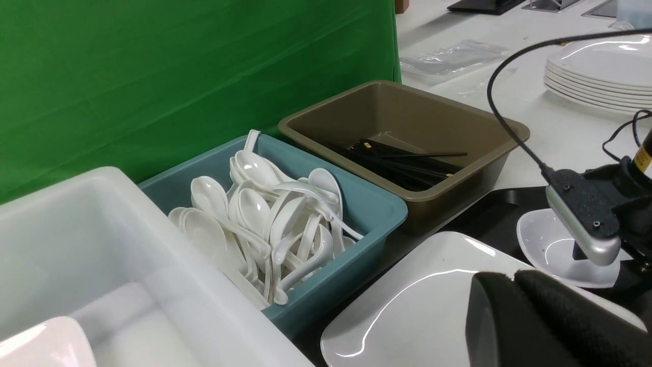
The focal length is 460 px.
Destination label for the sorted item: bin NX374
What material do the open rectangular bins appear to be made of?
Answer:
Molded plastic
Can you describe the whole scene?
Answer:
Several open bins stand beside a green backdrop, including a teal one full of white spoons and a brown one holding dark, slender utensils. White dishes sit nearby, with a stack of plates in the upper right. A device with a black cable and dark gripper parts reach in from the right and bottom edges.
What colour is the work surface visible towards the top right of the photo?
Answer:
The surface there is white.
Say how far the dish at (545, 245) is from the surface at (324, 282). Roughly is fine. Answer in a sentence.
Answer:
It's about 267 millimetres.
Is the camera closer to the surface at (89, 263) than to the surface at (193, 294)? True or false?
Answer:
False.
What's the camera depth reading for the surface at (142, 233)? Roughly is fine. Answer in a sentence.
Answer:
I'd estimate 448 millimetres.
Straight-line distance, the surface at (193, 294) to the surface at (89, 263)? Roughly is fine. Tell me briefly.
Answer:
Close to 225 millimetres.
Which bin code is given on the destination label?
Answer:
The destination label gives bin NX374.
